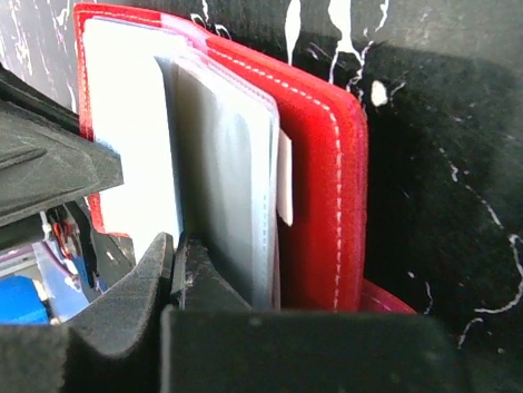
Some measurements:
Q: How far does the hand have to reach forward to get level with the wallet at pixel (170, 77)? Answer in centimeters. No need to be exact.
A: The forward offset of the wallet at pixel (170, 77) from the gripper's fingertips along the gripper's axis is 3 cm.
Q: How far to the side of the end effector does the red cover at pixel (321, 113) lie? Answer in centimeters. No need to be exact.
A: Centering the tool tip on the red cover at pixel (321, 113) calls for a sideways translation of 3 cm right.
